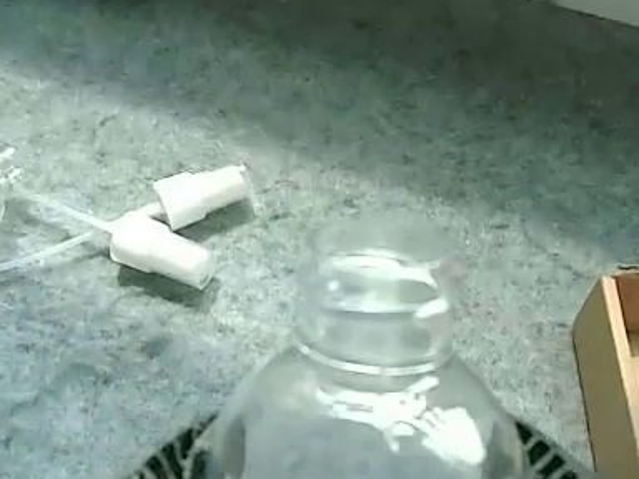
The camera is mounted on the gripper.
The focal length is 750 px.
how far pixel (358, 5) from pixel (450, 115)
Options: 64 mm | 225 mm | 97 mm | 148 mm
97 mm

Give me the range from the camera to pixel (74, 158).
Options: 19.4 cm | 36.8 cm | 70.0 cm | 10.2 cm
36.8 cm

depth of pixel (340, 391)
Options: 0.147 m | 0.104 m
0.104 m

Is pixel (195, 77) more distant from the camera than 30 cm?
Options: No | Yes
Yes

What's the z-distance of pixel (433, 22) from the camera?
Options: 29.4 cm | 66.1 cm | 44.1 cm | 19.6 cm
44.1 cm

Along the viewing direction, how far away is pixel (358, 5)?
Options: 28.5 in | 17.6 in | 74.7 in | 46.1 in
17.6 in

